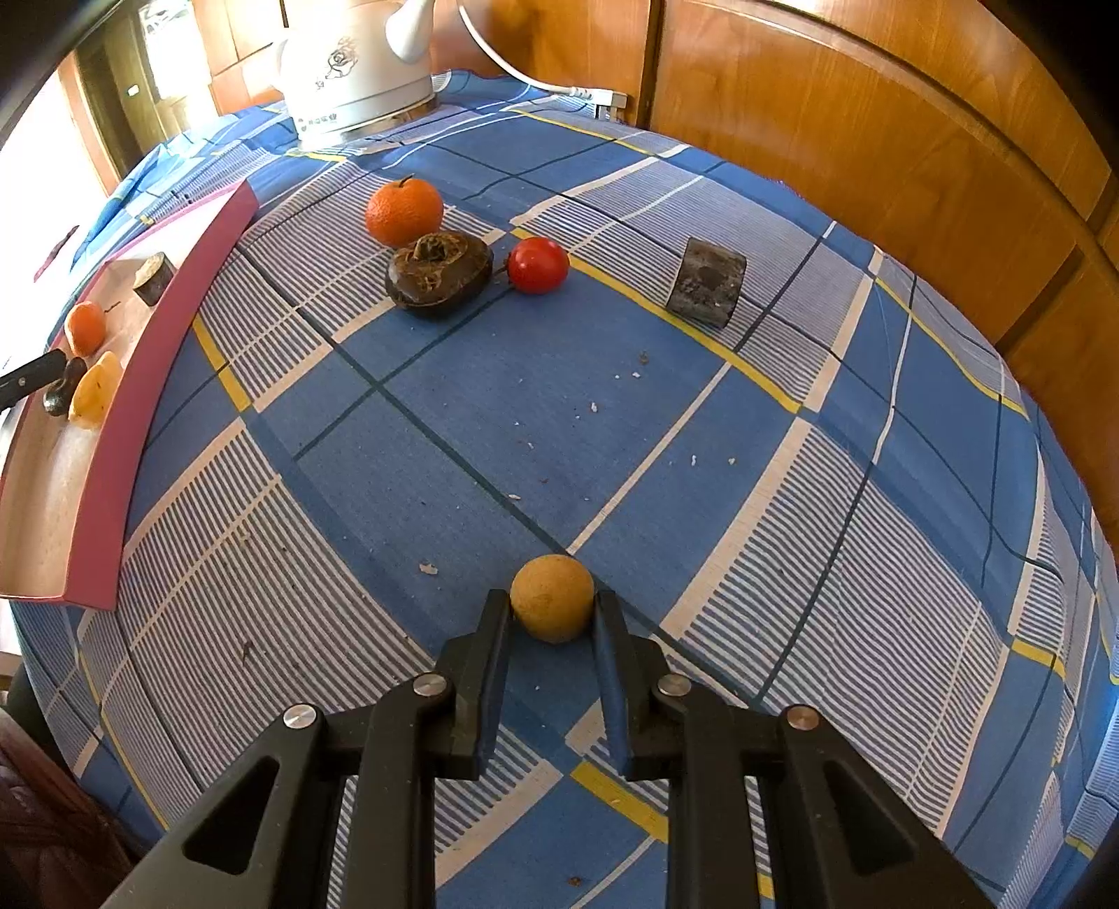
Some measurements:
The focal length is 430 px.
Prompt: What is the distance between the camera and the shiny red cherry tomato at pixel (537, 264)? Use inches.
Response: 6.4 in

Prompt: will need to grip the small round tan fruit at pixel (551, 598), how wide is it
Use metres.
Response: 0.023 m

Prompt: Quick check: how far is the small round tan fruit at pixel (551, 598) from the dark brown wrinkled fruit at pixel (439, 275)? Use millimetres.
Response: 129 mm

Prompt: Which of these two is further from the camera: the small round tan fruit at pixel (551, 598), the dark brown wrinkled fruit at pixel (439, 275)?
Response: The dark brown wrinkled fruit

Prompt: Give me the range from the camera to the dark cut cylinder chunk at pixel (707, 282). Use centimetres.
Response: 15.0 cm

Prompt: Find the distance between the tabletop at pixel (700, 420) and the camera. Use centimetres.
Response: 15.3 cm

